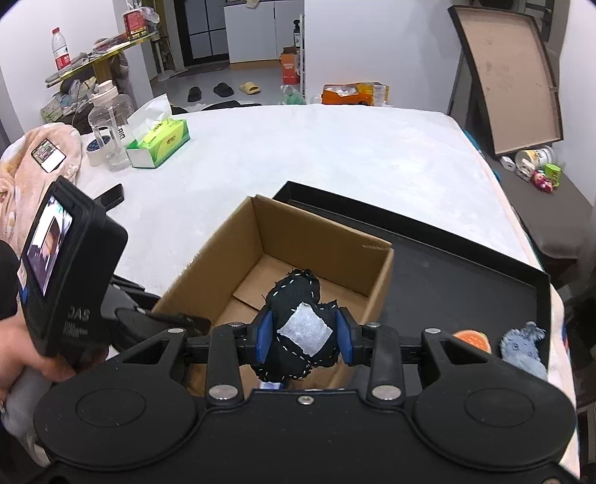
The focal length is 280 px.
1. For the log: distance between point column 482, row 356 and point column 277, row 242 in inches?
10.5 inches
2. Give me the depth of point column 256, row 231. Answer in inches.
12.3 inches
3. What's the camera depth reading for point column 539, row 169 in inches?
21.3 inches
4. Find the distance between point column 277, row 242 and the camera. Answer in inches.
12.4 inches
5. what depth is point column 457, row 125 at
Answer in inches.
23.6 inches
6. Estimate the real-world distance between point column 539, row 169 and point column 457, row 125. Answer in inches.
10.9 inches
